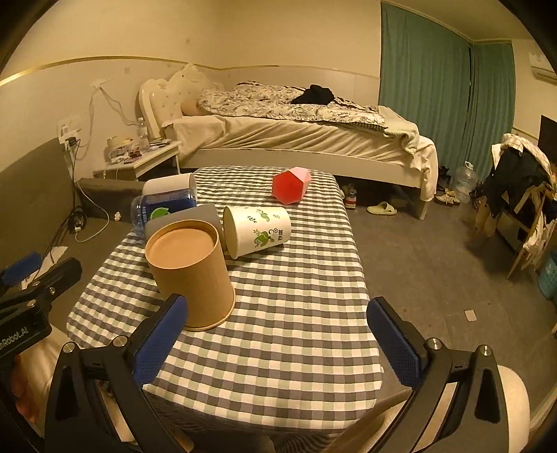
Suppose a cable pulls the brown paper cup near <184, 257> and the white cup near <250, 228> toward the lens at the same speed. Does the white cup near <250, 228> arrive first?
no
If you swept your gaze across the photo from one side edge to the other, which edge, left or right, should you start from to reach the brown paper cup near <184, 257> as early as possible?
left
